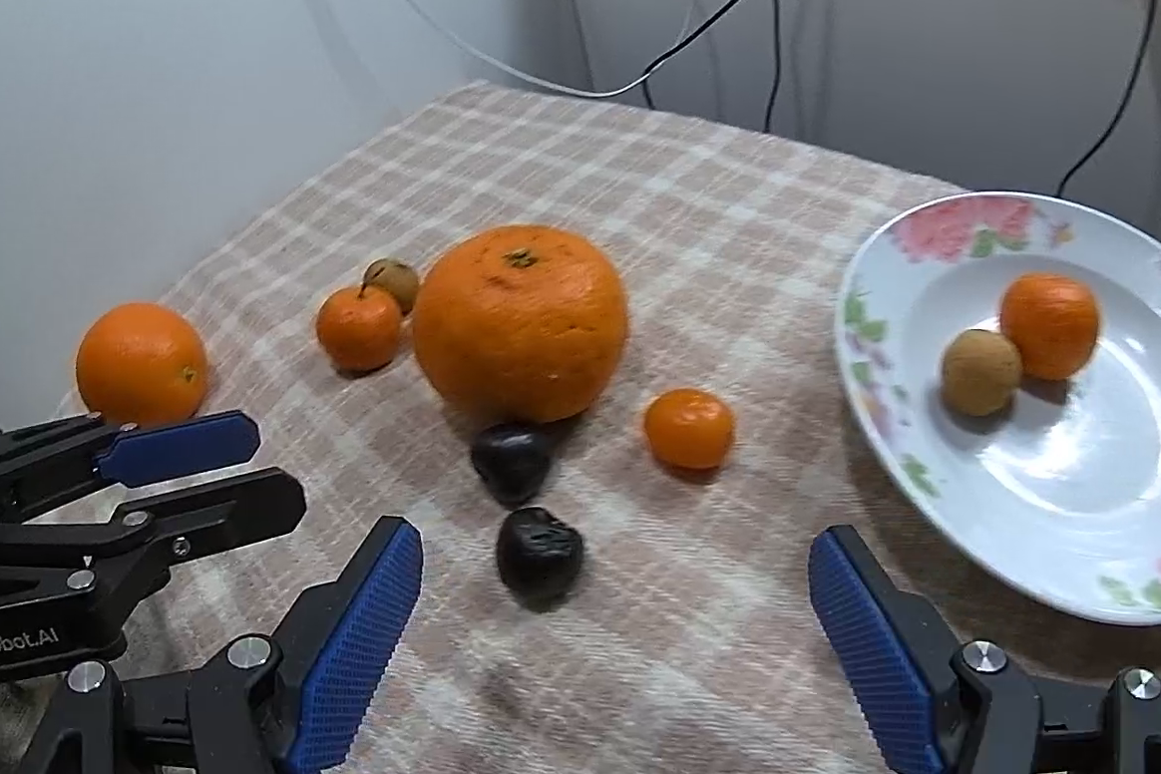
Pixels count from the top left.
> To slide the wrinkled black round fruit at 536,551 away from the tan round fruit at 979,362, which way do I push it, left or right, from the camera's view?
left
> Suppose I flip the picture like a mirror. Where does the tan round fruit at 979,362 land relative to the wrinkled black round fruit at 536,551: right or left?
left
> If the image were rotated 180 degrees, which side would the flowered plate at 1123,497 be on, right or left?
left
